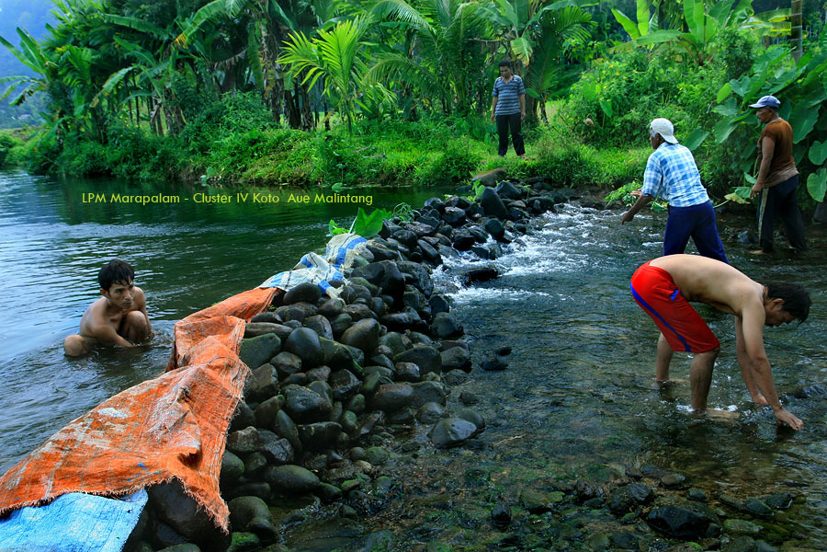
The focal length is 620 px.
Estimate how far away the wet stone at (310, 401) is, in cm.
386.7
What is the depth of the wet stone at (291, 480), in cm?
338.5
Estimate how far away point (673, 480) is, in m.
3.32
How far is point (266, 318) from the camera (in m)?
4.76
